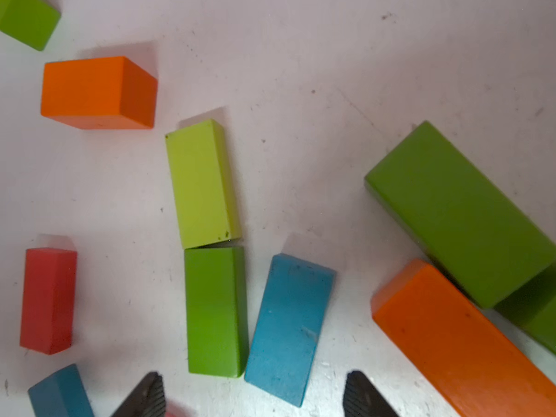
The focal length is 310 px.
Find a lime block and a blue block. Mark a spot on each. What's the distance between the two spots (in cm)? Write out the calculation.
Lime block: pixel (202, 185), depth ≈ 16.1 cm
Blue block: pixel (289, 328), depth ≈ 14.7 cm
Offset in the image plane ≈ 7.7 cm
Depth offset = 16.1 − 14.7 = 1.4 cm
Total distance = √(offset in the image plane² + depth offset²) = √(7.7² + 1.4²) = 7.8 cm
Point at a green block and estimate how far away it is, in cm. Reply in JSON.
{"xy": [216, 312], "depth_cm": 15.8}
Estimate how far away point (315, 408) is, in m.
0.154
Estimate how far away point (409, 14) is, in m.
0.145
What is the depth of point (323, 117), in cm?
15.6
